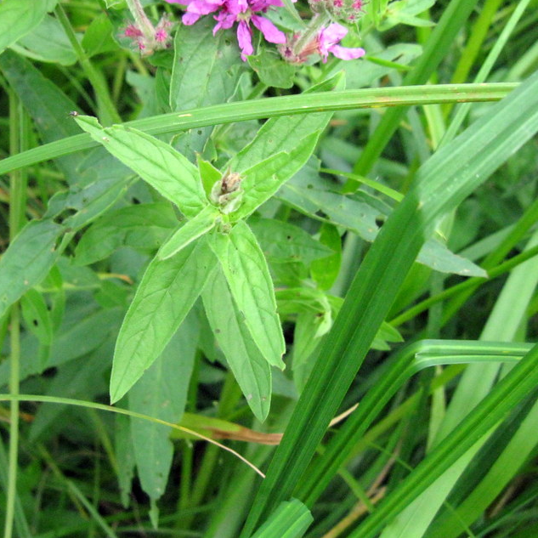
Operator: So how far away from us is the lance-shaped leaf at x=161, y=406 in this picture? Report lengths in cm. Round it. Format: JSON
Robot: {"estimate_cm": 34}
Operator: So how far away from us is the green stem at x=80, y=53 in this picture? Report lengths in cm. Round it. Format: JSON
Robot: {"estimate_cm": 32}
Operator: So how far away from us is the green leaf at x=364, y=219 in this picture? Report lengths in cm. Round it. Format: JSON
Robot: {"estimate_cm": 32}
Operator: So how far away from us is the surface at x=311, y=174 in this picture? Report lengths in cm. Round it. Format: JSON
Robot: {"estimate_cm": 33}
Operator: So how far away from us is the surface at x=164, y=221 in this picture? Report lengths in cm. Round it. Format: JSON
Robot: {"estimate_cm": 32}
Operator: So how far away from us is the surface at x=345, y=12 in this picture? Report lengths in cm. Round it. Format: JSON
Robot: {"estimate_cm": 29}
